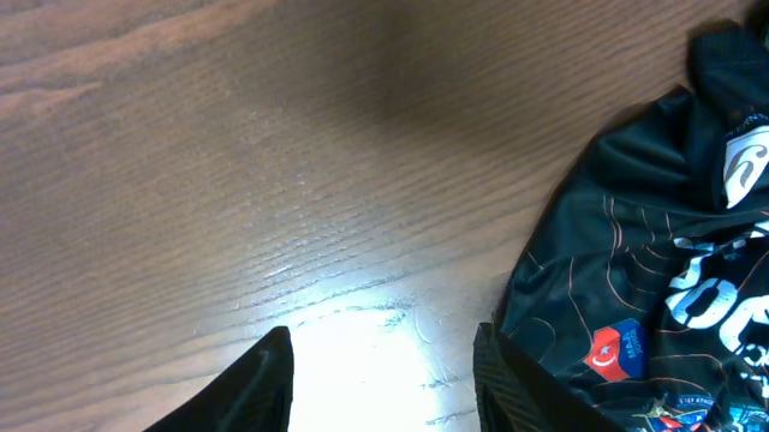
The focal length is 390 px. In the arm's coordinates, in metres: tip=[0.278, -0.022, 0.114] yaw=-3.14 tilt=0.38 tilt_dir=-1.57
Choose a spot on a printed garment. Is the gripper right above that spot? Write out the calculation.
Printed garment: pixel (633, 311)
Where the gripper would land: (381, 264)
Gap right in the picture ≈ 0.143 m
Gap up in the picture ≈ -0.025 m
Picture right, in the arm's axes = (cos(yaw), sin(yaw)) = (cos(-3.14), sin(-3.14)) = (-1.000, -0.002)
Picture up, in the arm's axes = (-sin(yaw), cos(yaw)) = (0.002, -1.000)
Move = gap right × picture right + gap up × picture up = 0.143 × (-1.000, -0.002) + (-0.025) × (0.002, -1.000) = (-0.143, 0.025) m
Goal = tip + move = (0.278, -0.022) + (-0.143, 0.025) = (0.135, 0.003) m
Distance to move = √((-0.143)² + 0.025²) = 0.145 m
Lined up (within 0.02 m)? 0.145 ≥ 0.02, so no
